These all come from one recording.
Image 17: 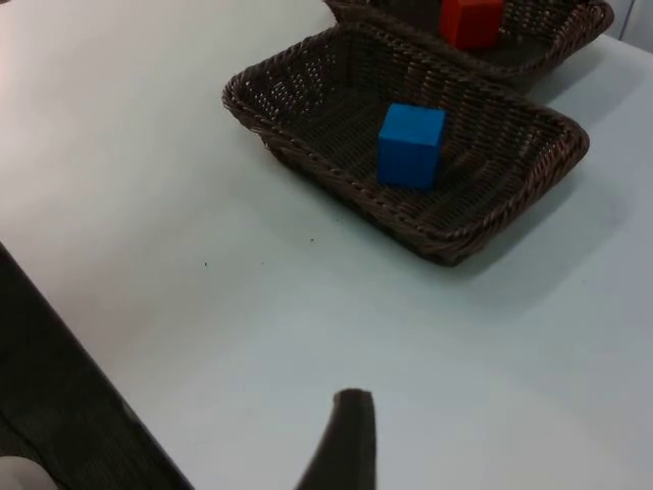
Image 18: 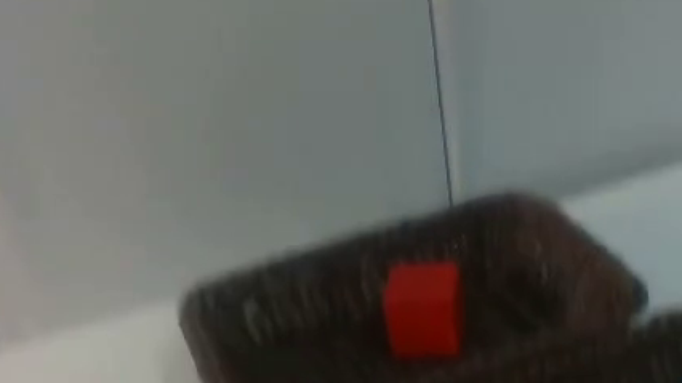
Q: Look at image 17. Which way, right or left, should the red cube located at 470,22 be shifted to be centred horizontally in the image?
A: left
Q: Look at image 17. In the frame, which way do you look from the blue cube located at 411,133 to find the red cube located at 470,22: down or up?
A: up
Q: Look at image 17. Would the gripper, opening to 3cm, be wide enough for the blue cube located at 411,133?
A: no
